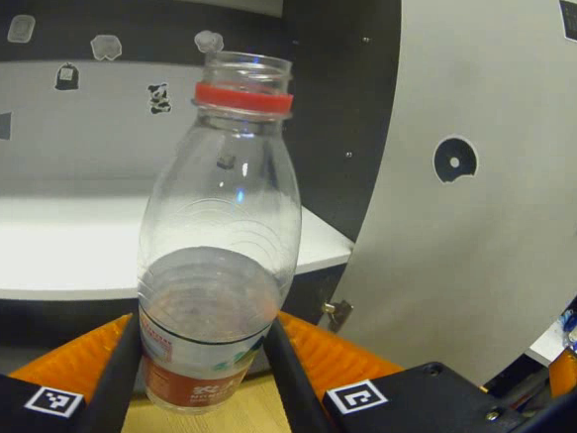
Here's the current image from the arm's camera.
What's the camera's distance to point (320, 153), in centimeters? Reply in plain English.
=> Point (320, 153) sits about 43.4 centimeters away.
Let me check the distance from point (165, 87) to point (320, 153). Measure in centimeters. Reply in plain English.
=> Somewhere around 25.5 centimeters.
Which lies at the greater depth: point (28, 296) or point (165, 87)? Reply in plain English.
=> It would be point (165, 87).
How far are point (311, 367) and point (23, 182) from each other, in centimeters? Reply in plain English.
=> They're about 47.3 centimeters apart.
What's the distance to point (311, 367) from the camera position, in centimeters? Reply in plain English.
=> Somewhere near 10.2 centimeters.
